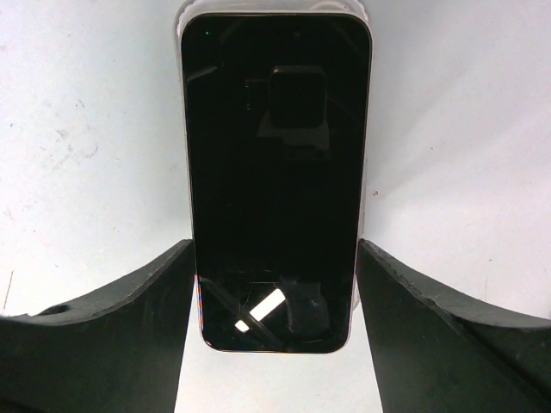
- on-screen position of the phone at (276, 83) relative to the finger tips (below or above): above
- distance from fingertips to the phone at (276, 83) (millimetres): 66
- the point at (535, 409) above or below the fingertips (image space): below
